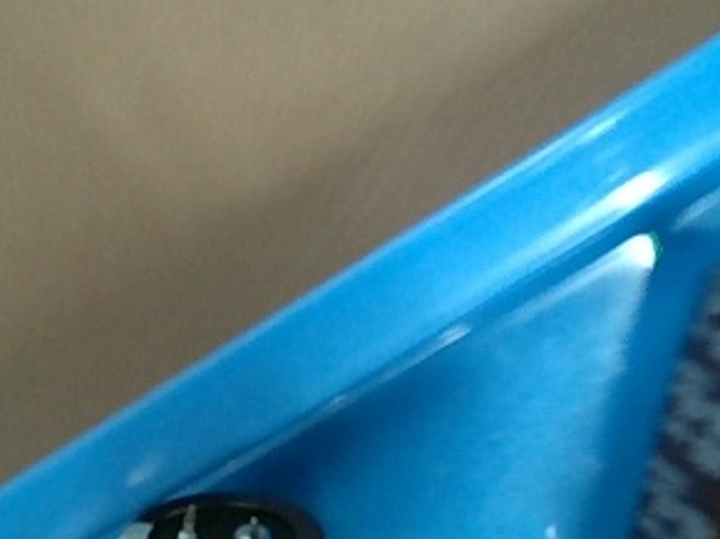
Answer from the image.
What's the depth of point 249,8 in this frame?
Roughly 0.153 m.

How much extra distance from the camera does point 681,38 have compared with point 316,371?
Roughly 0.025 m.

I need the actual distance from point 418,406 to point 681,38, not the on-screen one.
Roughly 0.072 m.

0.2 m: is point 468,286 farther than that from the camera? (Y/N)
N.

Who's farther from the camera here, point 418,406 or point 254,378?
Point 418,406.

